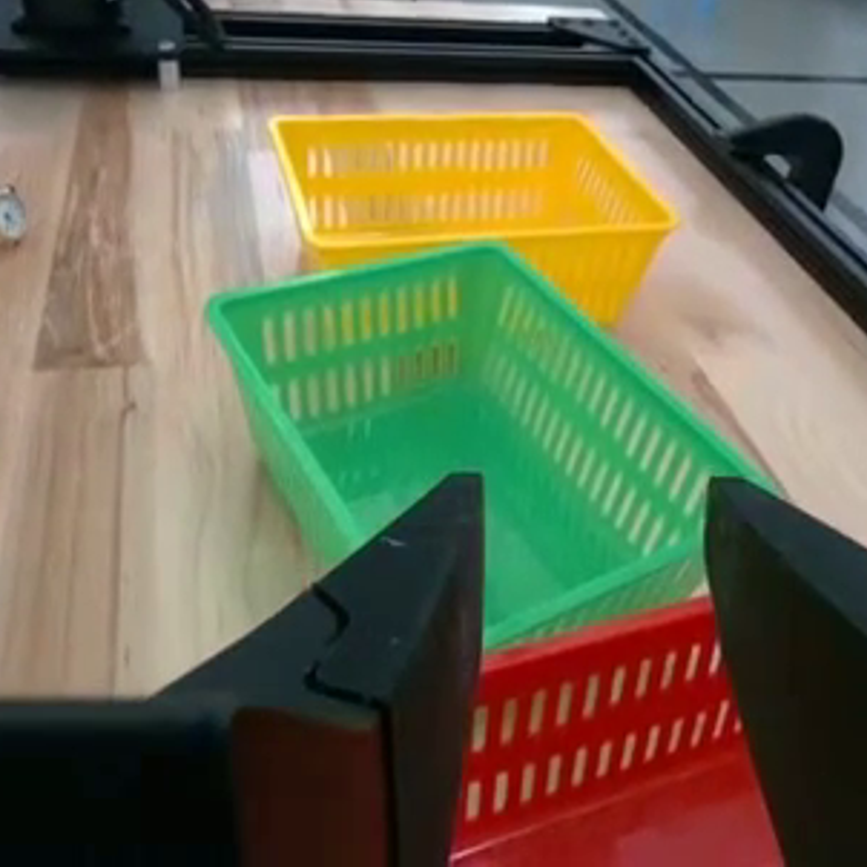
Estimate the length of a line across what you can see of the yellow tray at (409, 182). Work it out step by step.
Actual size ≈ 17.2 cm
Edge pixels: (281, 161), (668, 234)
Size in the image = sqrt((668 - 281)^2 + (234 - 161)^2) = 394 px
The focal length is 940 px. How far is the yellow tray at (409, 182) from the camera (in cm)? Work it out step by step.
Distance = focal length * actual size / size in the image = 940 * 17.2 / 394 = 41.0 cm
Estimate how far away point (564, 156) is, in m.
0.460
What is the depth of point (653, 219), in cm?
39.5
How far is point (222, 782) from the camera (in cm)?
3.6
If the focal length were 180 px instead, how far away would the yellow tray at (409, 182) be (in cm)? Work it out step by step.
Distance = focal length * actual size / size in the image = 180 * 17.2 / 394 = 7.9 cm
